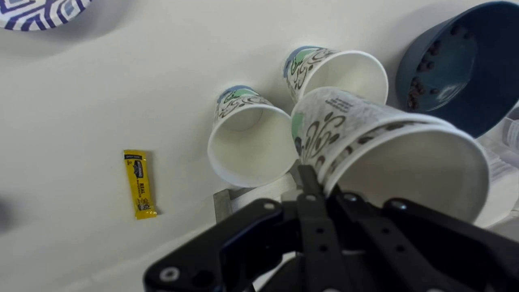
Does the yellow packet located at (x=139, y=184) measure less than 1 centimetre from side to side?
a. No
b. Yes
a.
